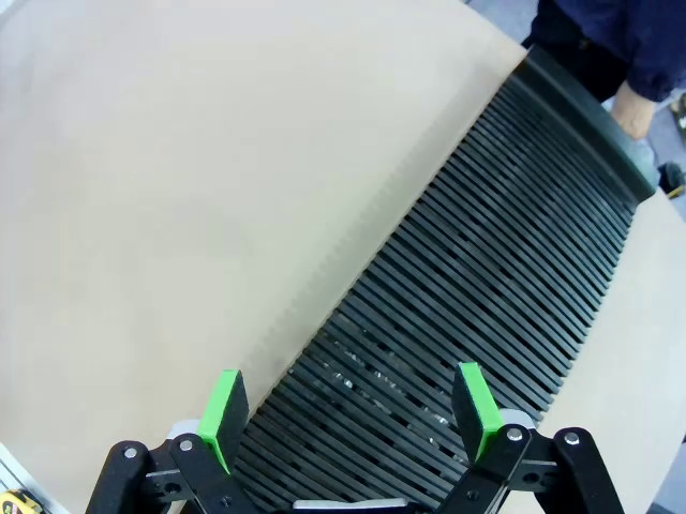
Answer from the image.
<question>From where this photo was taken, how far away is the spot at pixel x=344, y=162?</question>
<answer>27.1 centimeters</answer>
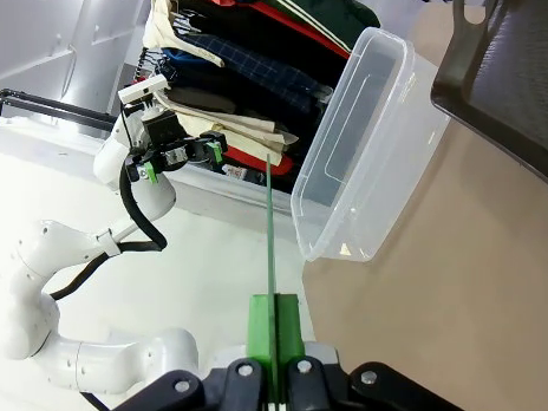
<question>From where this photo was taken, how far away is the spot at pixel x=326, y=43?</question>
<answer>156.9 centimeters</answer>
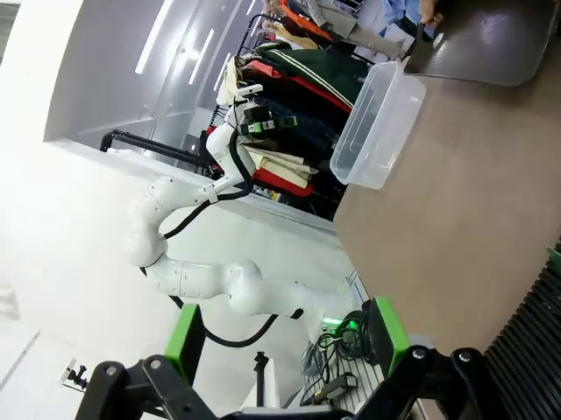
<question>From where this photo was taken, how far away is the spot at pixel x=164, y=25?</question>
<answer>291.2 centimeters</answer>
